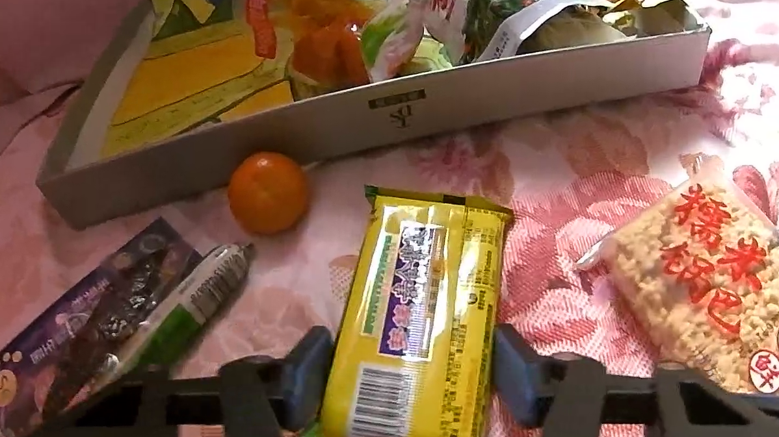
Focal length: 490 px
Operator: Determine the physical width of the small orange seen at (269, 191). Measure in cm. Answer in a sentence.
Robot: For the small orange seen at (269, 191), the width is 3.4 cm.
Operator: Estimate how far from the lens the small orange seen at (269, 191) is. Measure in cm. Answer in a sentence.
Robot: From where the picture was taken, the small orange seen at (269, 191) is about 18.6 cm away.
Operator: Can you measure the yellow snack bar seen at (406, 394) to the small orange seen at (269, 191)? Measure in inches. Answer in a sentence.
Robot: Taking depth into account, the yellow snack bar seen at (406, 394) and the small orange seen at (269, 191) are 3.9 in apart.
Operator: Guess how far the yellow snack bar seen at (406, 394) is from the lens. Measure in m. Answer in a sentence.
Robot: The z-distance from the camera to the yellow snack bar seen at (406, 394) is 0.133 m.
